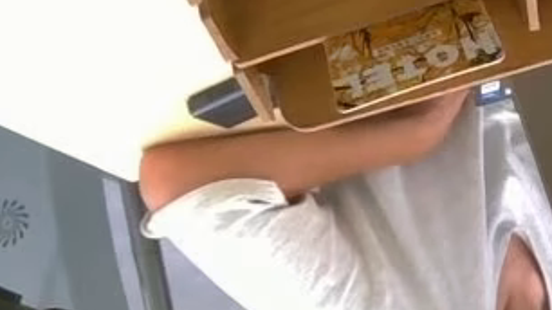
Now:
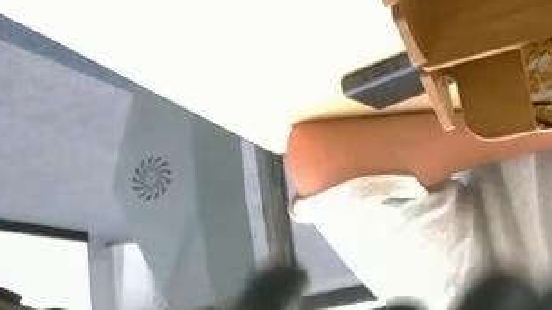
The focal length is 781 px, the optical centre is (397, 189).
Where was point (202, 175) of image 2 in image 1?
[63, 217]
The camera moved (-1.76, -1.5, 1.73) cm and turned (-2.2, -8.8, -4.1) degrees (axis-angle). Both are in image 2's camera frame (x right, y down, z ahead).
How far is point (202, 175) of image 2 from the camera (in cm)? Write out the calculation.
In image 1: (63, 217)
Lens distortion: small
Without the rotation = (63, 217) rotated by (2.2, 8.8, 4.1) degrees = (197, 168)
Disparity in y = 168 - 175 = -7 px, too small to triangulate
Depth: about 144.3 cm
